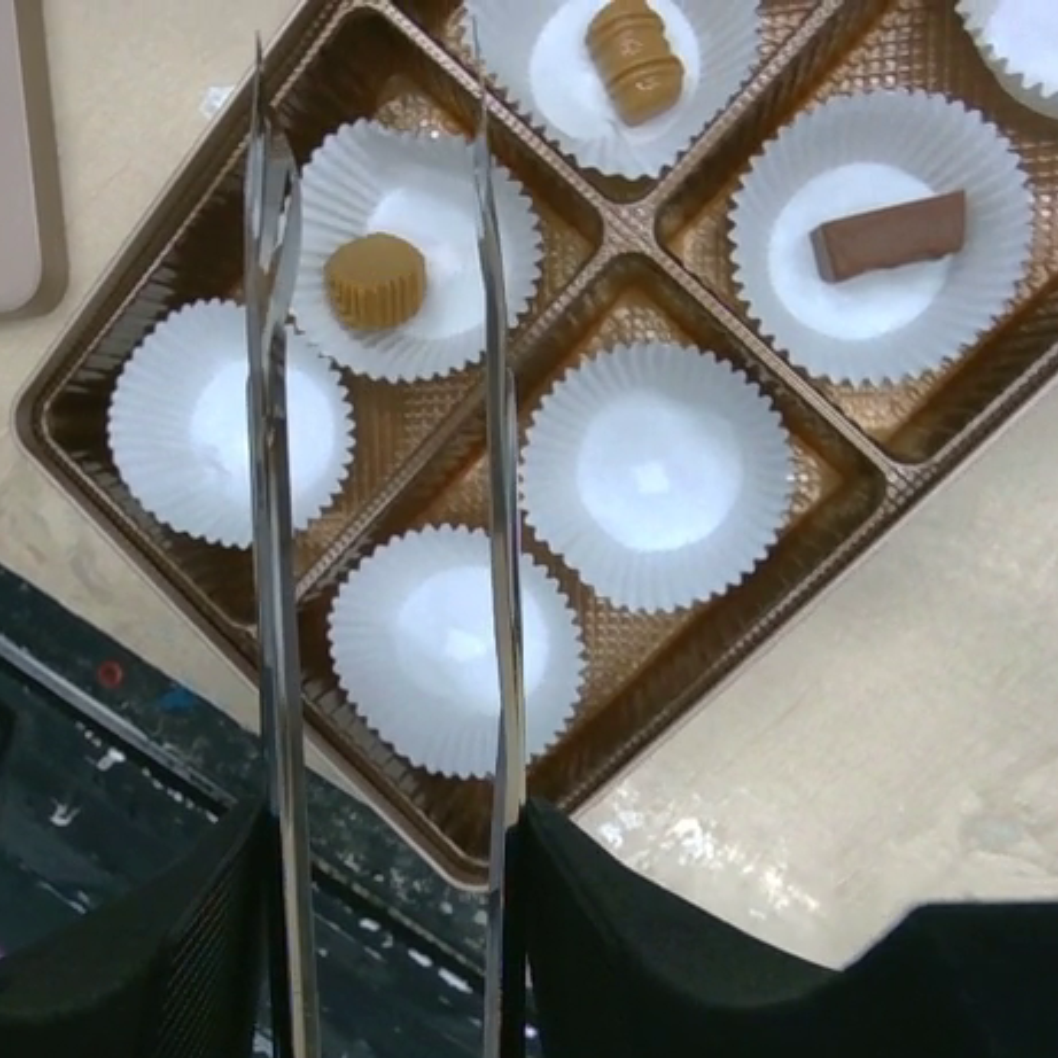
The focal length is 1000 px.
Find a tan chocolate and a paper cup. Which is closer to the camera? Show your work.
Tan chocolate: pixel (377, 269), depth ≈ 29.3 cm
Paper cup: pixel (884, 148), depth ≈ 26.0 cm
Comparison: 26.0 < 29.3
Closer to the camera: paper cup
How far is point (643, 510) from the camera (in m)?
0.298
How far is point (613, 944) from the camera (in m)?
0.083
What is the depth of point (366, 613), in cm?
30.6
